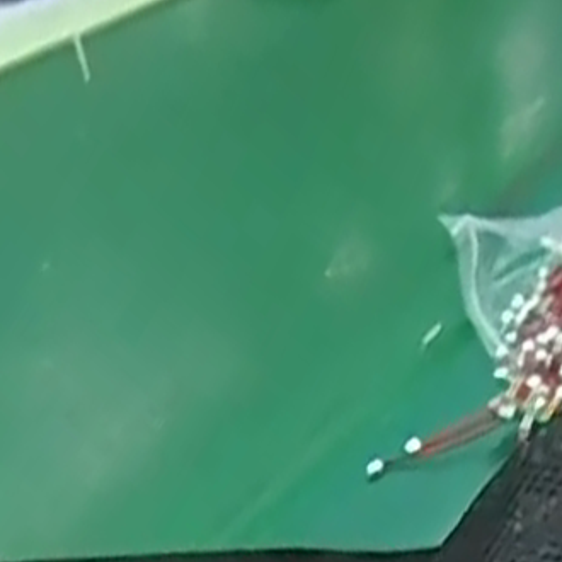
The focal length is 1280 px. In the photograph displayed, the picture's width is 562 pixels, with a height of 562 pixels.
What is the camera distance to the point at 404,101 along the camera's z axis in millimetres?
1280

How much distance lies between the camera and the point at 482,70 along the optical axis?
1.277 meters

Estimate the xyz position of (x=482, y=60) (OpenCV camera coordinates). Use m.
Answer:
(0.202, -0.221, 1.272)

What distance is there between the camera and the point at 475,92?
50.32 inches

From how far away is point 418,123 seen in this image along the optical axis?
1.295 metres

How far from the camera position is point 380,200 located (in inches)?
53.27

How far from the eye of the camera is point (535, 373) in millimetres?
491

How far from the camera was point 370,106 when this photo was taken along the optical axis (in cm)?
129.2

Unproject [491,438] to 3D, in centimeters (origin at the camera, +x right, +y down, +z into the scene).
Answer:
(7.5, 5.6, 45.6)

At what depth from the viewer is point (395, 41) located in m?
1.241

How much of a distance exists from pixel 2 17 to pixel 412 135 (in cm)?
49.7

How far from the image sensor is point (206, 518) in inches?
18.40

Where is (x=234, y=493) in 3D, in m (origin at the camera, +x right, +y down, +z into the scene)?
(-0.017, 0.077, 0.468)
